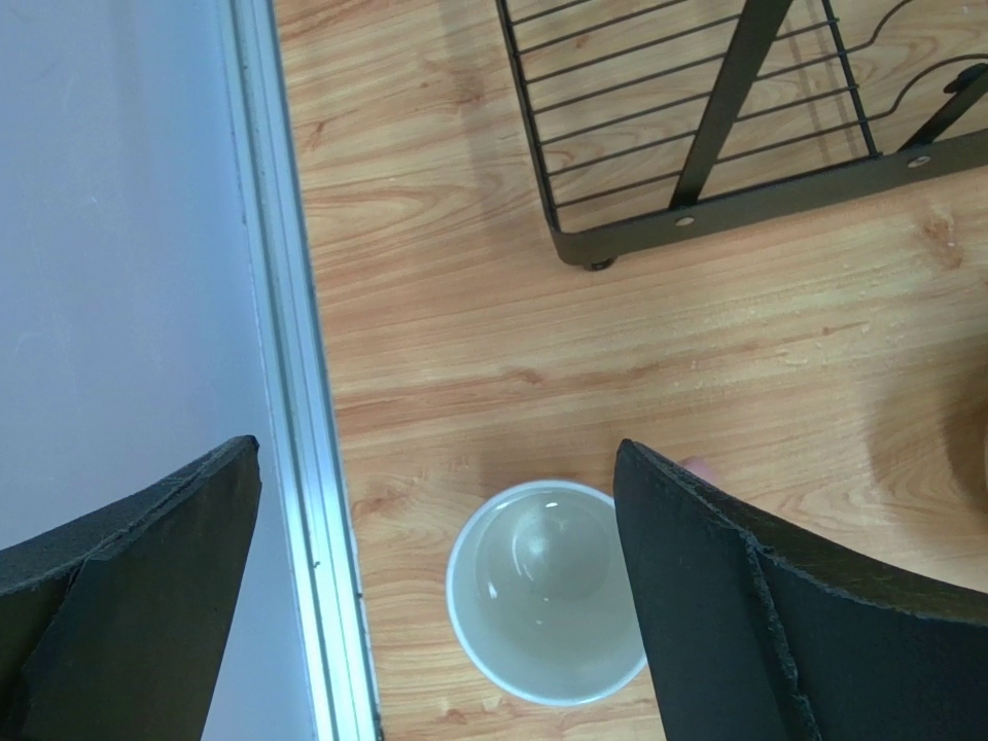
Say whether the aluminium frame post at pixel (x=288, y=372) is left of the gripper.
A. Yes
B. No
A
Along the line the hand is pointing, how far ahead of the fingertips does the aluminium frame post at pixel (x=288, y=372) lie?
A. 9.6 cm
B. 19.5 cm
B
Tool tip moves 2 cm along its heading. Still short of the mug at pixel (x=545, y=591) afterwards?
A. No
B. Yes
B
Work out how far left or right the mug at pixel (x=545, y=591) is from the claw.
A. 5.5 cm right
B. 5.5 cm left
A
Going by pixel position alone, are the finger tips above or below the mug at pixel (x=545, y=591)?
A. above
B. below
A
